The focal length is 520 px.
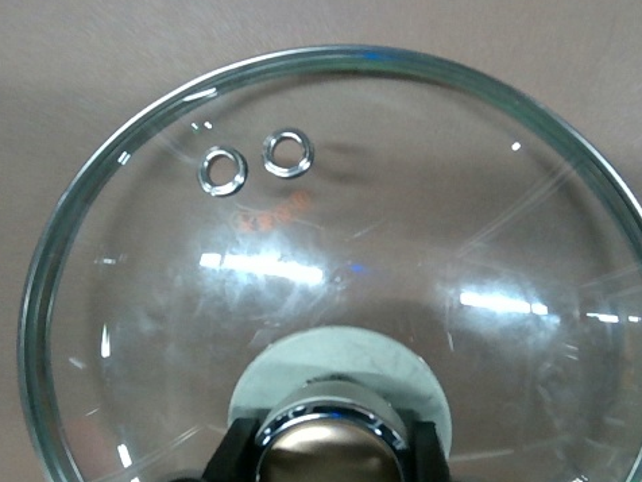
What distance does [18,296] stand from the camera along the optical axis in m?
0.231

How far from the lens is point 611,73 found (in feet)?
0.583

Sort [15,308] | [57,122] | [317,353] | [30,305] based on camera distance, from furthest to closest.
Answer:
[15,308], [57,122], [30,305], [317,353]

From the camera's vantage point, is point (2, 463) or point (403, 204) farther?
point (2, 463)

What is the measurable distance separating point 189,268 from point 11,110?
0.091 metres

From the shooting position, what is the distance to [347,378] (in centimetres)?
16.5

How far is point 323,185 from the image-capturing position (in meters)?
0.193

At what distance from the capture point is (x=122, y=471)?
231 millimetres

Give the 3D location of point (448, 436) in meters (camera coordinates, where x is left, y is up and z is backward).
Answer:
(-0.041, -0.063, -0.162)

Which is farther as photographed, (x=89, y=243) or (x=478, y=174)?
(x=89, y=243)

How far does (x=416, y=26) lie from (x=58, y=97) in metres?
0.137

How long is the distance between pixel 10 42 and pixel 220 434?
172mm

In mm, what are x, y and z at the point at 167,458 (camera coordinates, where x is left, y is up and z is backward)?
(67, -95, -229)

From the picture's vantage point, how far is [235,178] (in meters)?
0.198

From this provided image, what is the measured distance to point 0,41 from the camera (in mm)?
208

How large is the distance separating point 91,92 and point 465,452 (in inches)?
8.11

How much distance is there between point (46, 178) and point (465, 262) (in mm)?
168

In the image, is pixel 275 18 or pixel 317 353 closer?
pixel 317 353

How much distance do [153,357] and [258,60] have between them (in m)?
0.126

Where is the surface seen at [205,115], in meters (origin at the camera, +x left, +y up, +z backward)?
(0.042, 0.045, -0.197)

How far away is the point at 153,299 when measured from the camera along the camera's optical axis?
217 mm

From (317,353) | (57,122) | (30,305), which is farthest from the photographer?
(57,122)

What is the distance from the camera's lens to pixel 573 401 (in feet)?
0.651
